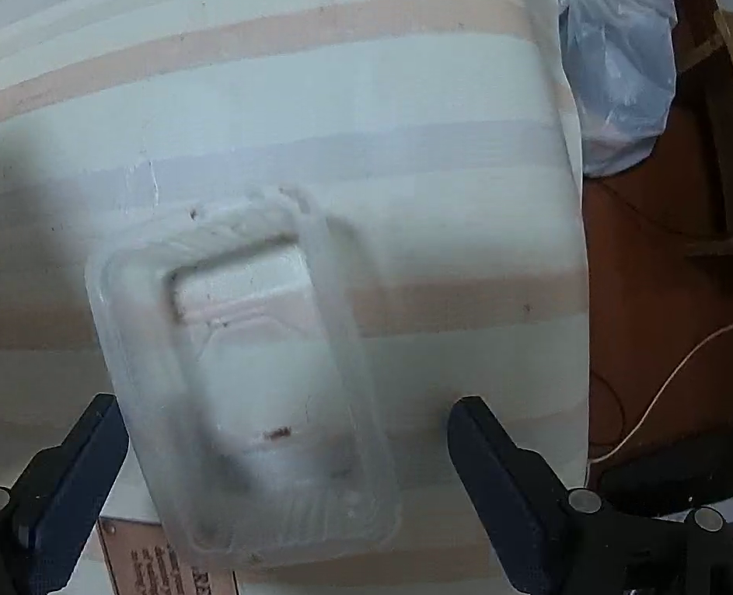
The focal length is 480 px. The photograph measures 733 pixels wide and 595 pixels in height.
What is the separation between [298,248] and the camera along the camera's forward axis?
0.127 meters

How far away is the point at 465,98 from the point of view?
12.5 cm

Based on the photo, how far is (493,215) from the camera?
127mm

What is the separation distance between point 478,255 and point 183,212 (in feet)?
0.271

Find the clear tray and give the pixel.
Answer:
(253,391)

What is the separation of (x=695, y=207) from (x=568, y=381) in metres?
0.619

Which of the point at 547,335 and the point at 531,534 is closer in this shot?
the point at 531,534

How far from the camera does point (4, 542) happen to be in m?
0.055

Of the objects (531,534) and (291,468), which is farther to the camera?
(291,468)

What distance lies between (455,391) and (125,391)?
9.6 centimetres

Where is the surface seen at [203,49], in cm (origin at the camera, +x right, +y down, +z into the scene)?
(-4.7, -7.5, 12.4)

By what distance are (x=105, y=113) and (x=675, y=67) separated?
2.014 feet

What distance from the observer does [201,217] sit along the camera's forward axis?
12.7 centimetres

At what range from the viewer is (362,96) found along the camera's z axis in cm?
12.5

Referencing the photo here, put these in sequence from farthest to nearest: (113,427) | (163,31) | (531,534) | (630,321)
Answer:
(630,321) > (163,31) > (113,427) > (531,534)

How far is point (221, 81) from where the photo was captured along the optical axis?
0.125 m

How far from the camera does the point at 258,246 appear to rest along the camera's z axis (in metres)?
0.127

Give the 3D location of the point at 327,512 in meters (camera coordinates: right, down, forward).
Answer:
(-0.010, 0.063, 0.132)
